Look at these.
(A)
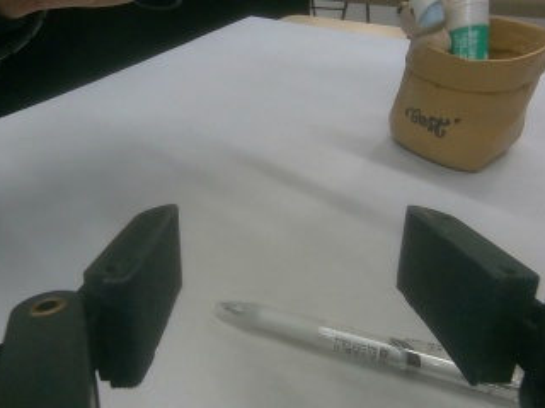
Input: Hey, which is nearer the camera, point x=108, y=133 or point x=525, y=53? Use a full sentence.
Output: Between point x=108, y=133 and point x=525, y=53, the one that comes first in depth is point x=525, y=53.
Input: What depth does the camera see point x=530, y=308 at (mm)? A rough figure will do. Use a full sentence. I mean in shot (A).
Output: Point x=530, y=308 sits 68 millimetres from the camera.
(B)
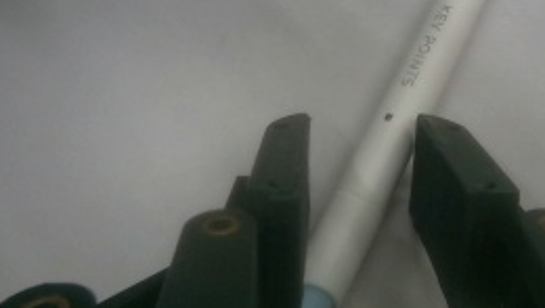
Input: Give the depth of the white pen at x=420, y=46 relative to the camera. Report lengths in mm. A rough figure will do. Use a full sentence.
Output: Seen from the camera, the white pen at x=420, y=46 lies at a depth of 116 millimetres.
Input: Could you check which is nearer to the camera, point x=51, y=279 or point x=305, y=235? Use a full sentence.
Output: Of point x=51, y=279 and point x=305, y=235, the lower depth value goes to point x=305, y=235.
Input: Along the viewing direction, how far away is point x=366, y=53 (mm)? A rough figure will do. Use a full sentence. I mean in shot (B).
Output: Point x=366, y=53 appears at a camera distance of 127 millimetres.
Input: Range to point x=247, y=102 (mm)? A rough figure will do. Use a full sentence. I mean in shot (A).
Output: The range from the camera to point x=247, y=102 is 372 millimetres.
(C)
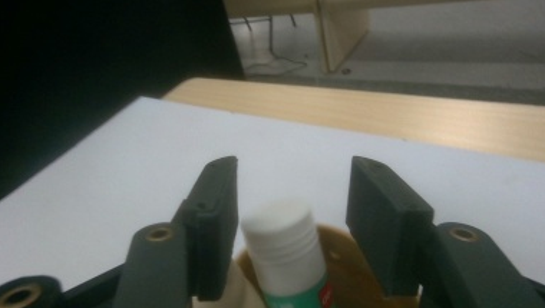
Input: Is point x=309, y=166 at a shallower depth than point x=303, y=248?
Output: no
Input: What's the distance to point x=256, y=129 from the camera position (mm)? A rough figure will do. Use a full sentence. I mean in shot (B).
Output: From the lens, point x=256, y=129 is about 121 millimetres away.
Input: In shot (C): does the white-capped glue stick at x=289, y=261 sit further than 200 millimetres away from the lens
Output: no
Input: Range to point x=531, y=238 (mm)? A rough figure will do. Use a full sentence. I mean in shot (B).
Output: Looking through the camera, point x=531, y=238 is about 61 millimetres away.
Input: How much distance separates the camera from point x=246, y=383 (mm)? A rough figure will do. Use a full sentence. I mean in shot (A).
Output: The depth of point x=246, y=383 is 164 millimetres.
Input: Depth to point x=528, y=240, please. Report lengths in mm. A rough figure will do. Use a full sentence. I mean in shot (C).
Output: The camera depth at point x=528, y=240 is 183 millimetres.
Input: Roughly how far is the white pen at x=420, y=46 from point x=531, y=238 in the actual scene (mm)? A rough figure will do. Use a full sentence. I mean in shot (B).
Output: The distance from the white pen at x=420, y=46 to point x=531, y=238 is 68 millimetres.
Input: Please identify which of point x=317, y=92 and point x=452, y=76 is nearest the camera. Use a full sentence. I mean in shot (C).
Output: Of point x=317, y=92 and point x=452, y=76, the camera is closer to point x=317, y=92.
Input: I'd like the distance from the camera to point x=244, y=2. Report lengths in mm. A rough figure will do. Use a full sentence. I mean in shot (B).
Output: The estimated depth of point x=244, y=2 from the camera is 137 millimetres.
